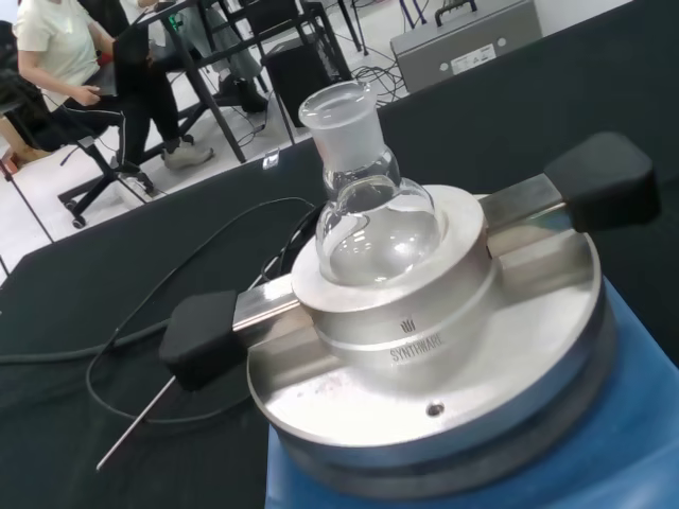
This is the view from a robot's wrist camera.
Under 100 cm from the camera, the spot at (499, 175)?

Yes

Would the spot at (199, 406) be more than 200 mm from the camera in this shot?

Yes

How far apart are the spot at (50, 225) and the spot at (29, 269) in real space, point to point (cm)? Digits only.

244.4

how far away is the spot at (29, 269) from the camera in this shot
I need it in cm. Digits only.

75.7

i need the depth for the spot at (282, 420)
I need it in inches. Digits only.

9.2

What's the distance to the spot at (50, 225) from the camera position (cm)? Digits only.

299.3

